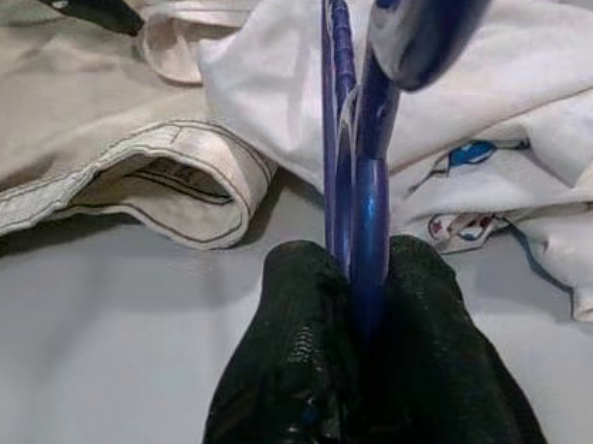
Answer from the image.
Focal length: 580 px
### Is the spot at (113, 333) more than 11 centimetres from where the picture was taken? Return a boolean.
true

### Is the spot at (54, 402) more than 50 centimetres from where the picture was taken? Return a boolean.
false

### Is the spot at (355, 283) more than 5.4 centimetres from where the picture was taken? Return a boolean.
true

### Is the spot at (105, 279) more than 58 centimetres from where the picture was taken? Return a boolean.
false

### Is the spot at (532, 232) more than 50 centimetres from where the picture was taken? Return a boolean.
false

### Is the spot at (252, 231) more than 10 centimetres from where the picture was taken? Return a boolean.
true

